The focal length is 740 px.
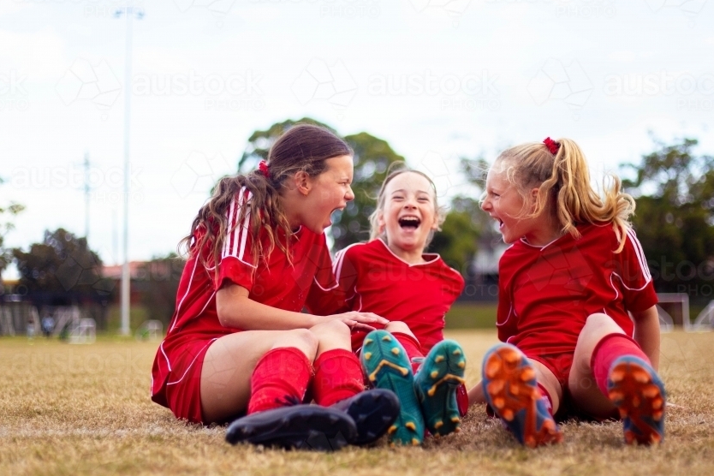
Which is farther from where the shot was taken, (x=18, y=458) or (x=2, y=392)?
(x=2, y=392)

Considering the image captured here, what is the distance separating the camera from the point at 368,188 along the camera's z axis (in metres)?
27.8

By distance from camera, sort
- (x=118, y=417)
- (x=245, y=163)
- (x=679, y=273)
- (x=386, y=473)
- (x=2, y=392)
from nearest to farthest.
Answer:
(x=386, y=473) → (x=118, y=417) → (x=2, y=392) → (x=679, y=273) → (x=245, y=163)

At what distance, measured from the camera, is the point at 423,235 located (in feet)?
12.4

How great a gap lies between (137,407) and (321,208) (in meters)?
1.25

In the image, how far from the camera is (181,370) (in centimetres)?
254

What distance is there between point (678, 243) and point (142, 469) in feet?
51.9

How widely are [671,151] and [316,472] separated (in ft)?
56.9

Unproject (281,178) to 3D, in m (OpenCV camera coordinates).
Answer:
(-0.29, -0.23, 2.81)

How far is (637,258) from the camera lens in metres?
2.66

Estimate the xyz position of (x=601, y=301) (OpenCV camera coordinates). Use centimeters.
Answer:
(88, 23, 263)

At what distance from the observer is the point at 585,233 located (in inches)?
106

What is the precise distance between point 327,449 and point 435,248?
28.5 m

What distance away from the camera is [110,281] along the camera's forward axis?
24.2 m

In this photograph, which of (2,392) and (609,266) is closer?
(609,266)

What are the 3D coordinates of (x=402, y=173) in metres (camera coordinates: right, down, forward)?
(0.25, -0.35, 3.99)

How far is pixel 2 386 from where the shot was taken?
4129mm

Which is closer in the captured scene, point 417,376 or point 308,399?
point 417,376

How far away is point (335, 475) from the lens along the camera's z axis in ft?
4.97

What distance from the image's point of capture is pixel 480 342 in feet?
39.6

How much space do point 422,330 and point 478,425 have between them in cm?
108

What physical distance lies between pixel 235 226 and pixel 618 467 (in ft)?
4.82

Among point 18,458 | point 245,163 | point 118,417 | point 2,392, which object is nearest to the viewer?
point 18,458
